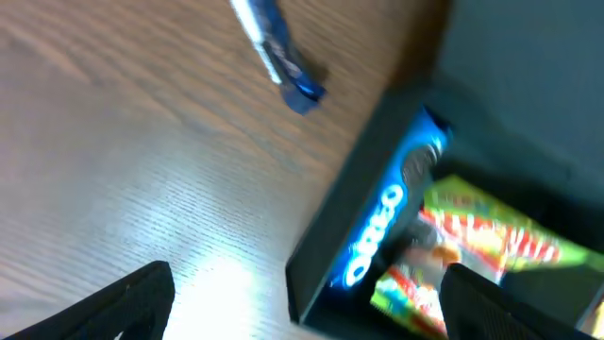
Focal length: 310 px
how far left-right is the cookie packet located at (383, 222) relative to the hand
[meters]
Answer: Right: 0.059 m
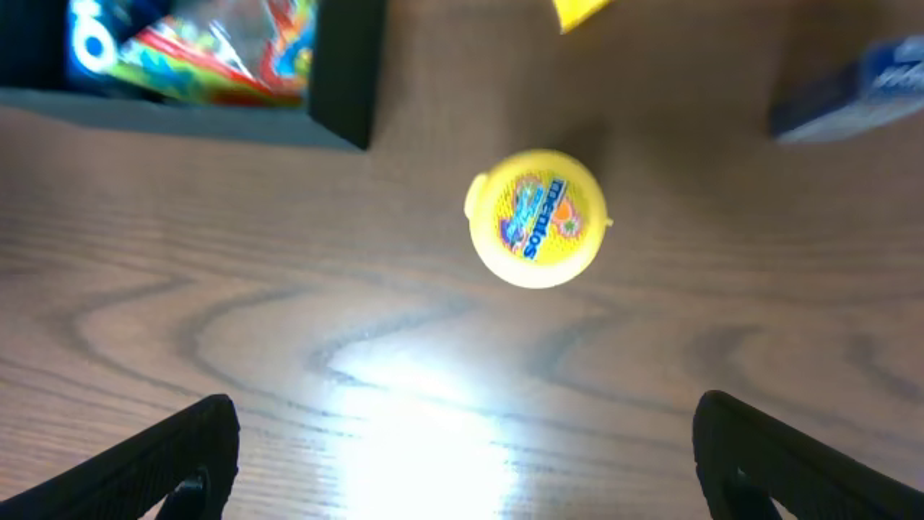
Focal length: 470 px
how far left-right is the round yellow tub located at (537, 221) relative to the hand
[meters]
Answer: Right: 0.031 m
